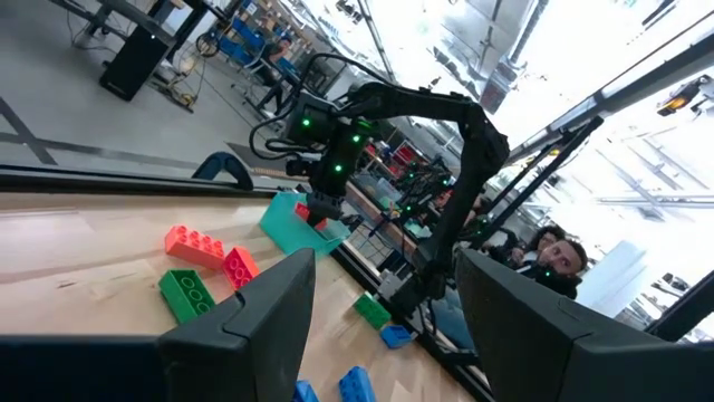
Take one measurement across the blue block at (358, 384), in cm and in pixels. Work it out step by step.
True size ≈ 3.8 cm
Endpoints: (339, 384), (370, 384)
Size in pixels = 370 - 339 = 31 px
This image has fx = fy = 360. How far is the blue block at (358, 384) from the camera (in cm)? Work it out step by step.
Depth = focal length × true size / size in pixels = 360 × 3.8 / 31 = 44.1 cm
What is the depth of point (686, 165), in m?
3.531
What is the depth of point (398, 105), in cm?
59.1
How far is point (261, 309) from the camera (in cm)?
6.7
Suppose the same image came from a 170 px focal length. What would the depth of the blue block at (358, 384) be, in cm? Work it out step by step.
Depth = focal length × true size / size in pixels = 170 × 3.8 / 31 = 20.8 cm
